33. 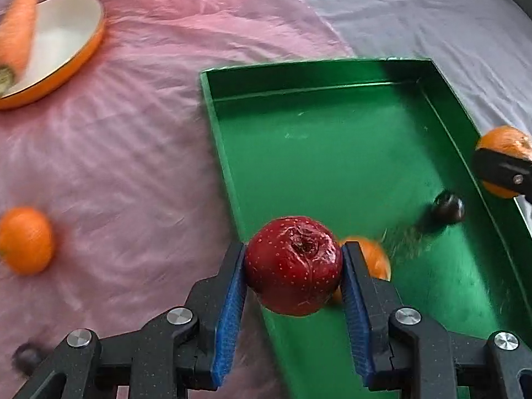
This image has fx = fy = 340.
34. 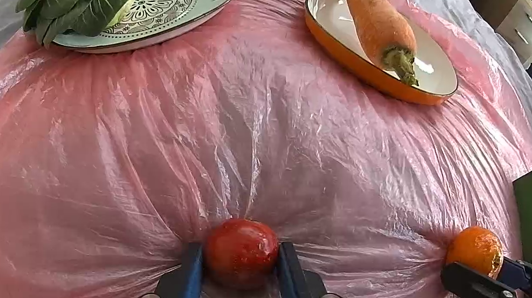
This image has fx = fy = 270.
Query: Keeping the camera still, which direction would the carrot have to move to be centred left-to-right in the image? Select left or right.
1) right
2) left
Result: 2) left
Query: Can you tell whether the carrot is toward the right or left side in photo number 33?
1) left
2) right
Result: 1) left
